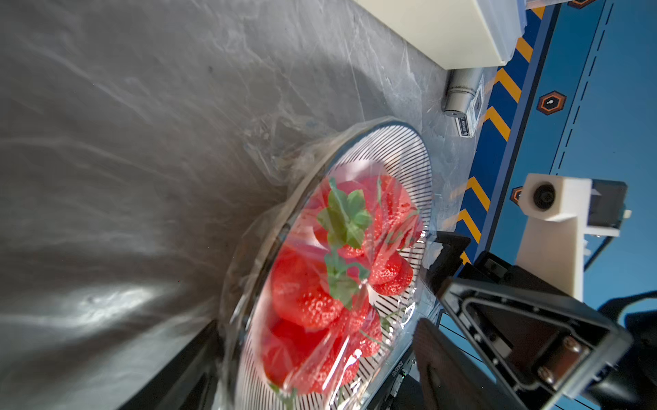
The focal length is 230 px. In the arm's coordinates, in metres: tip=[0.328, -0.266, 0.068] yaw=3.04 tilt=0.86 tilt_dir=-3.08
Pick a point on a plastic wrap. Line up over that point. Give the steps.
Plastic wrap: at (322, 358)
Spot straight below the gripper: (311, 323)
Error right in the image ≈ 0.004 m
Error up in the image ≈ -0.020 m
Image right, in the arm's axes = (cos(yaw), sin(yaw)) = (cos(3.04), sin(3.04)) = (-0.995, 0.101)
Image up, in the arm's axes = (-sin(yaw), cos(yaw)) = (-0.101, -0.995)
Move = error right * image right + error up * image up = 0.004 * (-0.995, 0.101) + (-0.020) * (-0.101, -0.995) = (-0.002, 0.020) m
New position = tip + move = (0.328, -0.266) + (-0.002, 0.020) = (0.326, -0.246) m
Distance to move = sqrt((-0.002)^2 + 0.020^2) = 0.02010 m
Lined up already (within 0.02 m)? 0.02010 >= 0.02, so no
